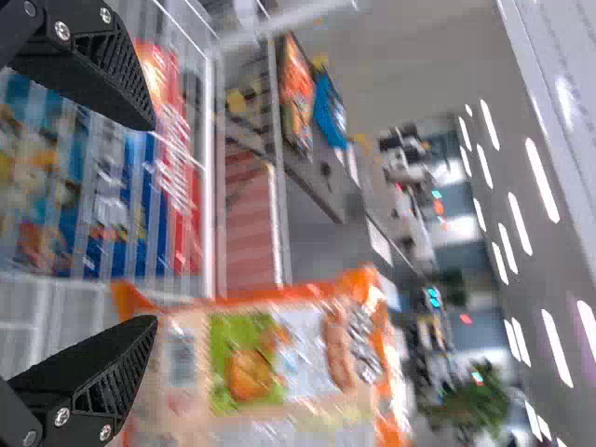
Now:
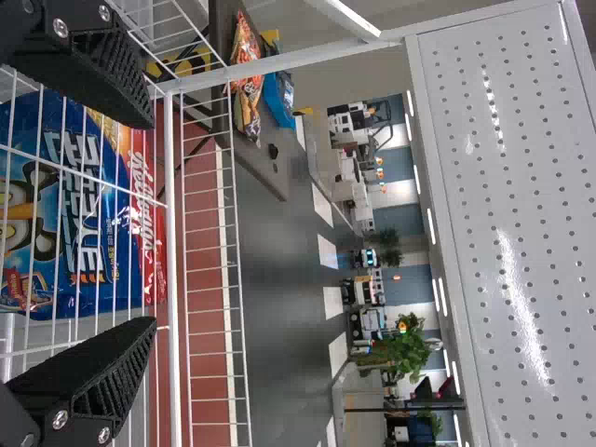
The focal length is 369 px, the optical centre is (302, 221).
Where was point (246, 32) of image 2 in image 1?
[293, 48]
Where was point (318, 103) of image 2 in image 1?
[370, 128]
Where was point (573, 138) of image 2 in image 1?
out of view
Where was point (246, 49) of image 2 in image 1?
[294, 64]
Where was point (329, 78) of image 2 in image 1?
[380, 101]
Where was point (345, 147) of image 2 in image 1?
[400, 182]
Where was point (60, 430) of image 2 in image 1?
on the gripper
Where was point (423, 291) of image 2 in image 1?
[495, 337]
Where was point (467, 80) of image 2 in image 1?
out of view
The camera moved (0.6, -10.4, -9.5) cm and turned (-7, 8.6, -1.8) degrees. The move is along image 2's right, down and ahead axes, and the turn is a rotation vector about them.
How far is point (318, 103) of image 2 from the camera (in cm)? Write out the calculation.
Same point in image 1: (370, 128)
Lens distortion: small
With the camera's turn undone = (370, 128) rotated by (7, -8.6, 1.8) degrees = (319, 82)
Disparity in y = 82 - 103 = -21 px
Pixels from centre = 82 - 221 = -139 px
Depth = (focal length · move down - pixels from centre · move ahead) / disparity = (369 · (-10.4) - (-139) · (-9.5)) / (-21) = (-3837.6 - 1320.5) / (-21) = -5158.1 / (-21) = 245.6 cm
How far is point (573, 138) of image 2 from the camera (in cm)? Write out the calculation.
Same point in image 1: out of view, so can't triangulate
Depth ≈ 39.3 cm
